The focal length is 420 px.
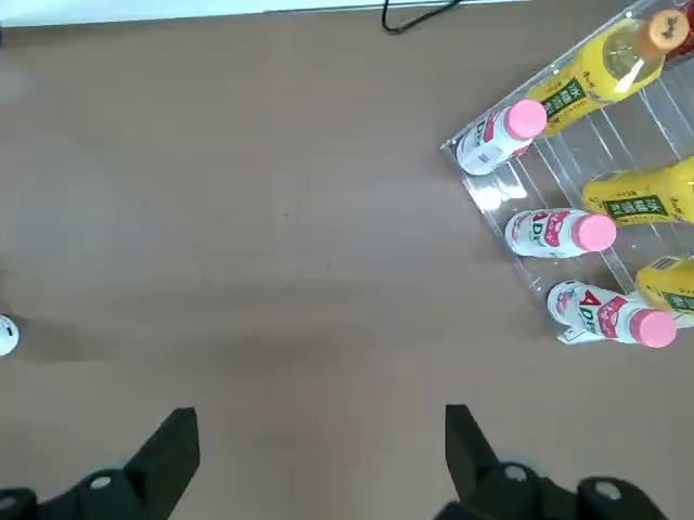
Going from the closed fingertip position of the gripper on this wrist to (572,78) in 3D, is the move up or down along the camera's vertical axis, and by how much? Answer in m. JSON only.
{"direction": "up", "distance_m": 0.228}

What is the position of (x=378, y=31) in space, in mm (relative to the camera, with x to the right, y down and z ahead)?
(45, -337, 611)

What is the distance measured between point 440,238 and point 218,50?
1.428 feet

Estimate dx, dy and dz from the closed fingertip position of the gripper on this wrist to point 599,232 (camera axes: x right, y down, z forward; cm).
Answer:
(26.3, -8.4, 26.7)

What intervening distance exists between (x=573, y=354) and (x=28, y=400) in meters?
0.862

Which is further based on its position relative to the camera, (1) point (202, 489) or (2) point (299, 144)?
(1) point (202, 489)

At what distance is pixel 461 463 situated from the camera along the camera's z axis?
0.381 ft

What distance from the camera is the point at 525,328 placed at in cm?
63.5

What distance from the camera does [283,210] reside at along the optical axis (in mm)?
635

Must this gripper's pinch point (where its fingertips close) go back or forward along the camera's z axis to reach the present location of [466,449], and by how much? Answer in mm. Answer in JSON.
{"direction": "back", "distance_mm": 46}

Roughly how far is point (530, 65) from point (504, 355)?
1.418 feet

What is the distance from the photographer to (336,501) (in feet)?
2.186

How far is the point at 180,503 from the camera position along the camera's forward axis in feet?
2.215

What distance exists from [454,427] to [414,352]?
1.751 feet

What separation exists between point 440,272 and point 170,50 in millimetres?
525

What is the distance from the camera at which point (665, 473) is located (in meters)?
0.643

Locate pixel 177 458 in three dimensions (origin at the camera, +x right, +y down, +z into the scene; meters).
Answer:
(-0.050, 0.058, 0.122)

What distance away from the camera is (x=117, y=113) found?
63.4 cm

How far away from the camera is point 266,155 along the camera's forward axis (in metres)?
0.630

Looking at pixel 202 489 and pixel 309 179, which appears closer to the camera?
pixel 309 179

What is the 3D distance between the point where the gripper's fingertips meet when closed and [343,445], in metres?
0.556

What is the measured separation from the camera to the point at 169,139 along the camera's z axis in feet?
2.080

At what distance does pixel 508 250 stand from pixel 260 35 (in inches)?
19.21

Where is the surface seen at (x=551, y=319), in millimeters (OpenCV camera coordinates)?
(308, 87, 632)
